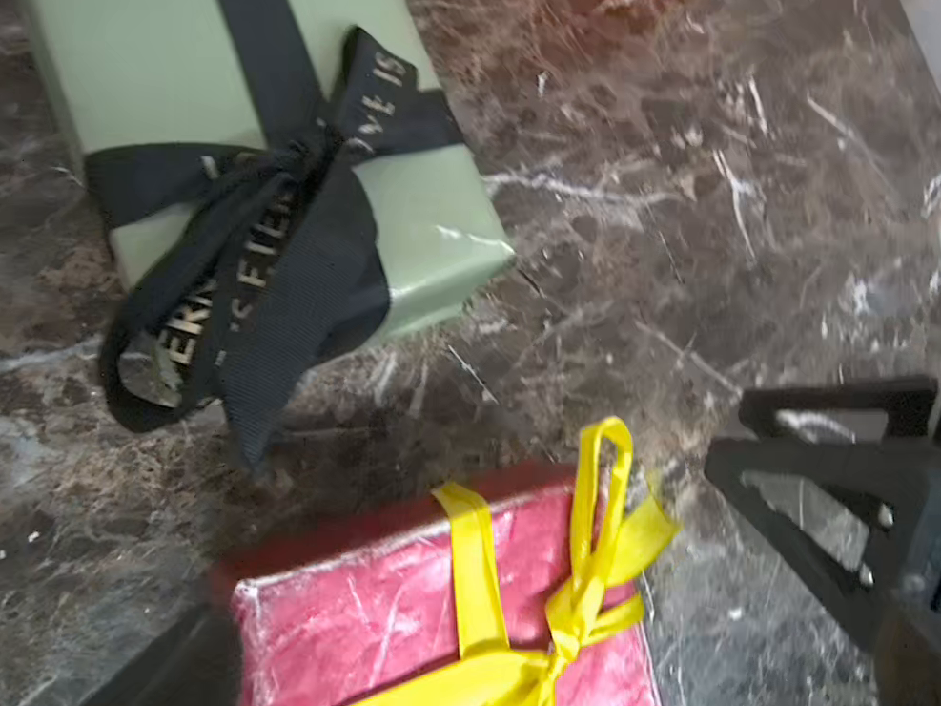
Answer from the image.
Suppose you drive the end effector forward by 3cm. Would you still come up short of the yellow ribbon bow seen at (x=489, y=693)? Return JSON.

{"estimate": true}

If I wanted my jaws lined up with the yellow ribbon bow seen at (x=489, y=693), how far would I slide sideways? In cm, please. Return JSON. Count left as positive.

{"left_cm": 2.0}

